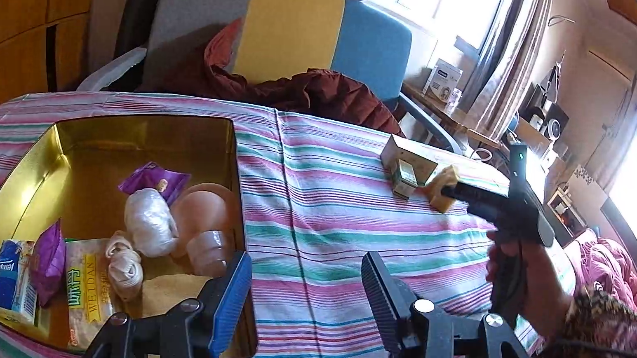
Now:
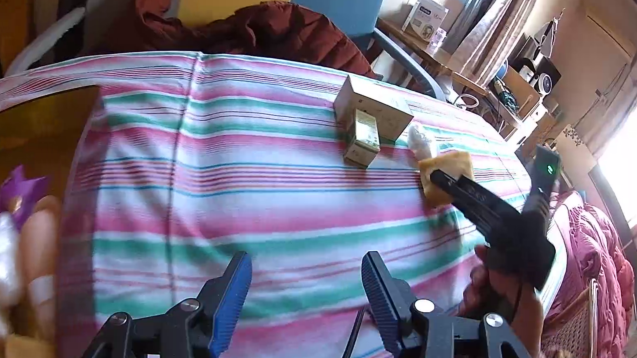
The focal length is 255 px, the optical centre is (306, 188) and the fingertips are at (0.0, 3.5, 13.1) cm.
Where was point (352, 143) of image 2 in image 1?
[398, 181]
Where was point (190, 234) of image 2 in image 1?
[305, 227]
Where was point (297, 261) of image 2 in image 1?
[375, 247]
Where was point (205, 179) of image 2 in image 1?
[307, 196]
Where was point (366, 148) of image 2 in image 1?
[408, 184]
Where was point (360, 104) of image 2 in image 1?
[402, 155]
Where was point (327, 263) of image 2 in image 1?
[392, 250]
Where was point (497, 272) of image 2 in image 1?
[505, 243]
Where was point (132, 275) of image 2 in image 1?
[268, 247]
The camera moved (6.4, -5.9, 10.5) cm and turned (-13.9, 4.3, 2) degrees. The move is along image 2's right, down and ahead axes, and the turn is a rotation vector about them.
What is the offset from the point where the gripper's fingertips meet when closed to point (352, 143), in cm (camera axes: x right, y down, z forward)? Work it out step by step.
In image 1: (398, 181)
Lens distortion: small
Without the rotation = (398, 181) rotated by (13.9, -4.3, -2) degrees = (378, 115)
Disparity in y = 115 − 143 = -28 px
Pixels from centre = 115 − 188 = -73 px
Depth = (focal length × move down − pixels from centre × move ahead) / disparity = (255 × (-5.9) − (-73) × 10.5) / (-28) = (-1504.5 − (-766.5)) / (-28) = -738 / (-28) = 26.4 cm
Right of the camera ≈ 4.8 cm
Down from the camera ≈ -4.8 cm
Offset = (right, down, depth) − fingertips = (4.8, -4.8, 26.4) − (0.0, 3.5, 13.1) = (4.8, -8.3, 13.3) cm
Between the fingers? no
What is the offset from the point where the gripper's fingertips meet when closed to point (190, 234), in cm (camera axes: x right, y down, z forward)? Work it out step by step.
In image 1: (305, 227)
Lens distortion: too large to triangulate
Depth by eye ≈ 17.2 cm
Right of the camera ≈ -8.6 cm
Down from the camera ≈ 3.4 cm
Offset = (right, down, depth) − fingertips = (-8.6, 3.4, 17.2) − (0.0, 3.5, 13.1) = (-8.6, -0.1, 4.1) cm
Between the fingers? no
